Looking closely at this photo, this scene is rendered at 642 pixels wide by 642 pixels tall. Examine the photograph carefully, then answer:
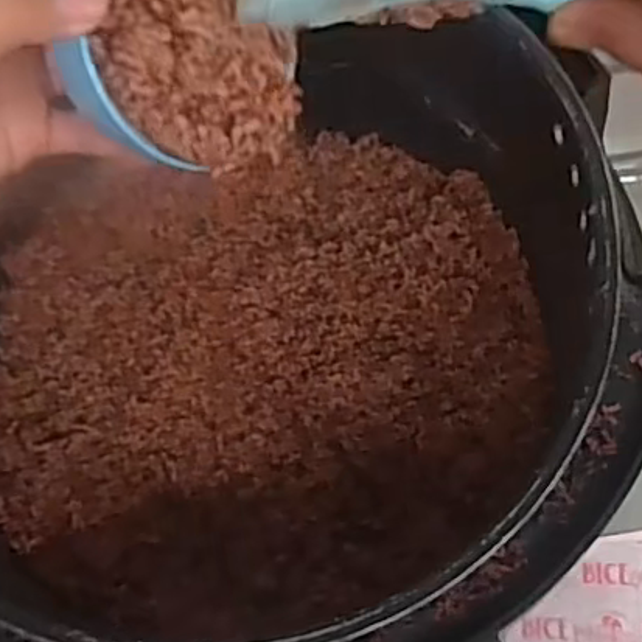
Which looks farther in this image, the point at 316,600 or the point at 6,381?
the point at 6,381

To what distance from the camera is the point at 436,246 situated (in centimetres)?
57.5

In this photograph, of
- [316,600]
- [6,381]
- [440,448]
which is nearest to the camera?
[316,600]

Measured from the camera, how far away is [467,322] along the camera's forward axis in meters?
0.555

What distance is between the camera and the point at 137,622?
460mm

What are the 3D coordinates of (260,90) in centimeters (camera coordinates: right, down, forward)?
(-2.1, -8.4, 35.1)

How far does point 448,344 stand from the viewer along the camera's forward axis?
1.822ft

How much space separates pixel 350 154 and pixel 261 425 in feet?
0.647

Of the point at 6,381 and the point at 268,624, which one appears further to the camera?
the point at 6,381

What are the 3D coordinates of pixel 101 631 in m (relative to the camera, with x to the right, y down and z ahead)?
(-0.111, 0.157, 0.442)

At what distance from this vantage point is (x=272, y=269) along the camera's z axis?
23.65 inches

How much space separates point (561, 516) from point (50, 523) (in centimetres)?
29.4

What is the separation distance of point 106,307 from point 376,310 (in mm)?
175

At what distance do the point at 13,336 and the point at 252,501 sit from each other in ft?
0.621

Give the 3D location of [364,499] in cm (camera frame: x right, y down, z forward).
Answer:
(2.6, 10.6, 51.8)

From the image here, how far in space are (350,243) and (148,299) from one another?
136 millimetres

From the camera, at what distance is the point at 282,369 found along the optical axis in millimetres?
569

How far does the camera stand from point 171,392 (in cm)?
56.0

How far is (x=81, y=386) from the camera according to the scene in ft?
1.897

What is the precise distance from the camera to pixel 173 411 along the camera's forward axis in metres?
0.555

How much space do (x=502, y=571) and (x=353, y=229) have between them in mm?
301

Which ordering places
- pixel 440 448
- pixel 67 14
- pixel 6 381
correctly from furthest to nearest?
1. pixel 6 381
2. pixel 440 448
3. pixel 67 14

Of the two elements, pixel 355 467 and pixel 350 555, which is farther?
pixel 355 467
